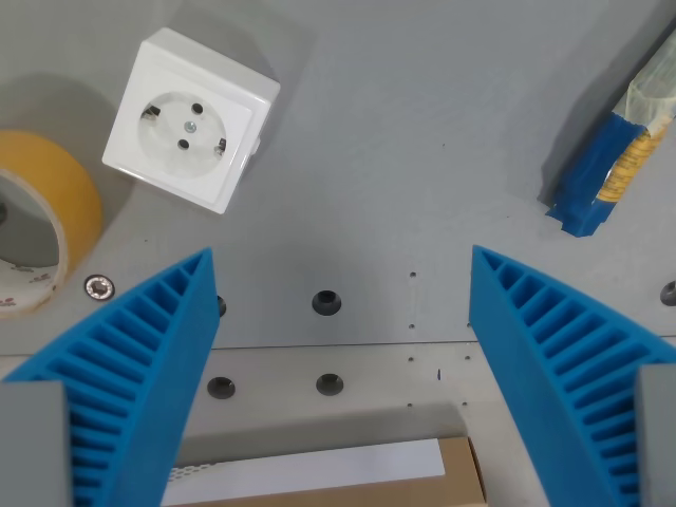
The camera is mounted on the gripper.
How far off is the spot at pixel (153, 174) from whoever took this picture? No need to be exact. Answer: 302 mm
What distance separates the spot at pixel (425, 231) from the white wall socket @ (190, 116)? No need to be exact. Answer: 147 mm
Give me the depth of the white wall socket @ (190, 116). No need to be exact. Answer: 306 mm
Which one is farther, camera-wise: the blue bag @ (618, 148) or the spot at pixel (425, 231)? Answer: the spot at pixel (425, 231)
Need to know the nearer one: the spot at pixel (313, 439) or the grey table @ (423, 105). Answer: the grey table @ (423, 105)
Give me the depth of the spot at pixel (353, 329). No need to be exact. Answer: 399 mm
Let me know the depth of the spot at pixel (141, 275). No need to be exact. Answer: 381 mm
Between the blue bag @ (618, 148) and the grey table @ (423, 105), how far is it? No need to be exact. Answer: 99 mm
